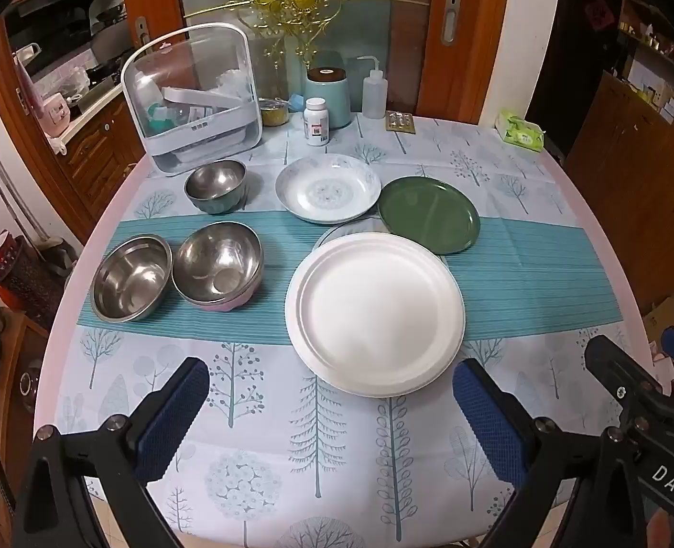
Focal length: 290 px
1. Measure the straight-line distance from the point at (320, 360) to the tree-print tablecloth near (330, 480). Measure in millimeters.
Roughly 141 millimeters in a straight line.
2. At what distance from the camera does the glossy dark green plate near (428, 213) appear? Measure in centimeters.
Around 47.3 centimeters.
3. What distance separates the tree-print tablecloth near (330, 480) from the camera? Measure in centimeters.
It's about 26.1 centimeters away.
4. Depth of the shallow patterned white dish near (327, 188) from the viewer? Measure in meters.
Roughly 0.507 meters.
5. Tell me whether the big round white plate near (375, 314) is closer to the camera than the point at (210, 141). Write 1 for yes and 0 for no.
1
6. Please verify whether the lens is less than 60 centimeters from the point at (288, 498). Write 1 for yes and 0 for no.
1
